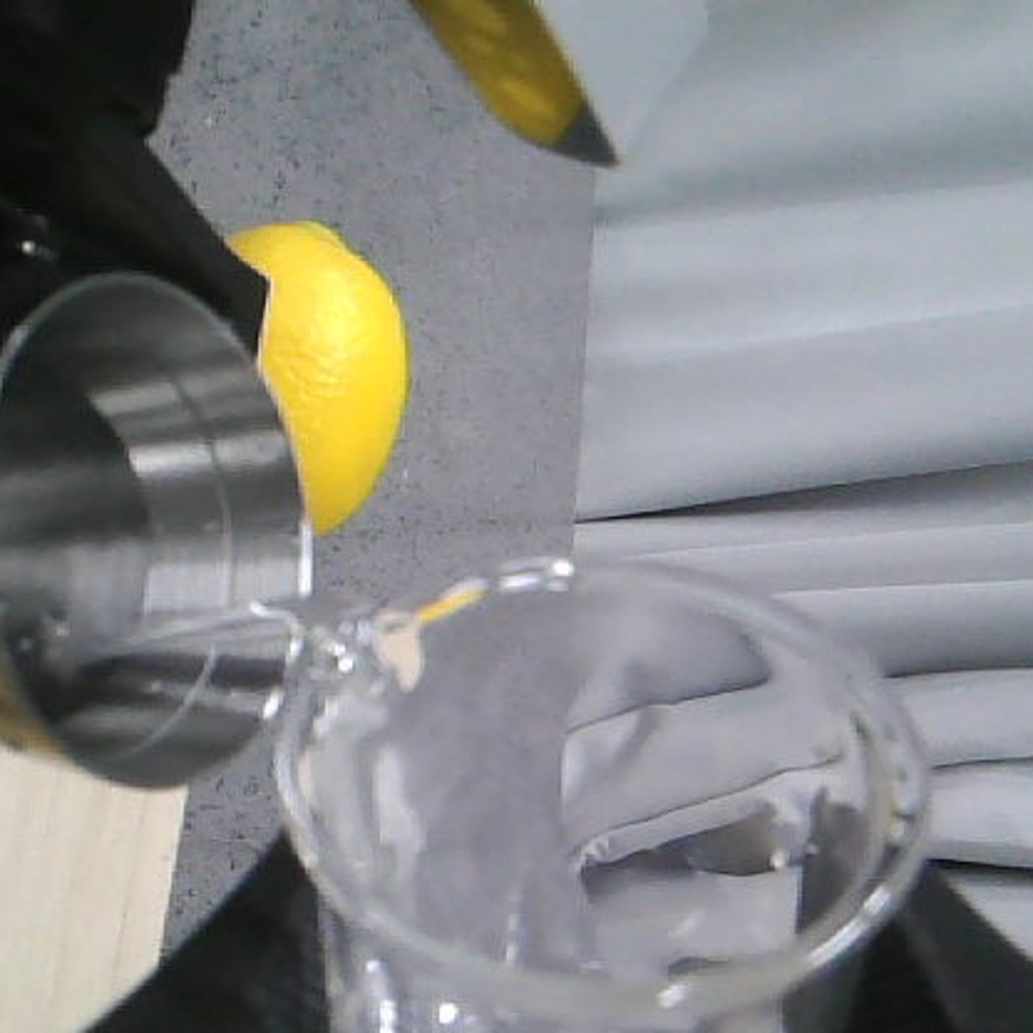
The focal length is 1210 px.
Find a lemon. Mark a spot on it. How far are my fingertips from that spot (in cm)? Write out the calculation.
Where the fingertips would meet: pixel (604, 899), depth ≈ 11.7 cm
Lemon: pixel (331, 348), depth ≈ 29.6 cm
Ahead = object depth − fingertip depth = 29.6 − 11.7 = 17.9 cm
Right of the fingertips ≈ -6.5 cm
Down from the fingertips ≈ -8.5 cm
Distance = √(ahead² + right² + down²) = √(17.9² + (-6.5)² + (-8.5)²) = 20.9 cm
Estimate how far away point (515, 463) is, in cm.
60.6
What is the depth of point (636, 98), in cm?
14.2
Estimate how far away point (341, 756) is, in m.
0.102
